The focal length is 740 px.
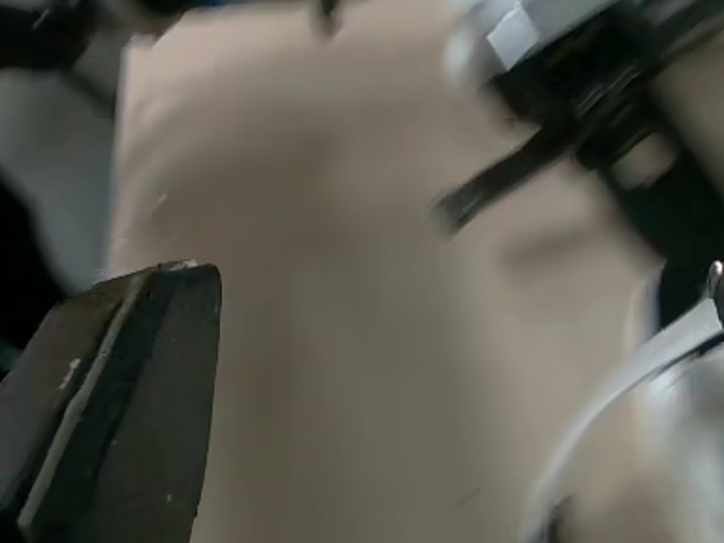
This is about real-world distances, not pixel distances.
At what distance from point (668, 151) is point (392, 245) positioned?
0.336 feet

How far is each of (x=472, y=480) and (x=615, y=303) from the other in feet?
0.237

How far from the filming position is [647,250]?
0.210 m

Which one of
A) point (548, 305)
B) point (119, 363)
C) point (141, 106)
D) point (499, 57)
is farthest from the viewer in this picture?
point (141, 106)

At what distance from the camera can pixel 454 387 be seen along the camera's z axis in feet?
0.759

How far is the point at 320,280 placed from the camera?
270mm

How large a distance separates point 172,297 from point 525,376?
0.538ft

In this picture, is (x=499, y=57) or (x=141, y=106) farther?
(x=141, y=106)

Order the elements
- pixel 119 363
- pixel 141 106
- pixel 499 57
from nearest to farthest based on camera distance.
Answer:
pixel 119 363
pixel 499 57
pixel 141 106

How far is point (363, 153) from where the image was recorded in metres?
0.302

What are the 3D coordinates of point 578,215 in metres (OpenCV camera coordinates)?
(0.076, -0.020, 0.253)

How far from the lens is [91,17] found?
0.307 meters

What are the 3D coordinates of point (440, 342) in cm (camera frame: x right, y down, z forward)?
(2.6, 2.3, 24.1)

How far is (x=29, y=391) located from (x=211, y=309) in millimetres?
32

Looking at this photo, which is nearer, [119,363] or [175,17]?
[119,363]

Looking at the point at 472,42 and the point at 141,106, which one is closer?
the point at 472,42

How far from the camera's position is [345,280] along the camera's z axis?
26.7 cm

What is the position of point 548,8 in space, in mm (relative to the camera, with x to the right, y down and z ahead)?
(42, -59, 159)

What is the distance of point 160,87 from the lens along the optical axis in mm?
373

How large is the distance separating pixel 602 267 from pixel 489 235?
0.041 meters

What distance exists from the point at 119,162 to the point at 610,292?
0.234 meters

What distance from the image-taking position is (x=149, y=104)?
14.49 inches

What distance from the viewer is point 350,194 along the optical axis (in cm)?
29.0
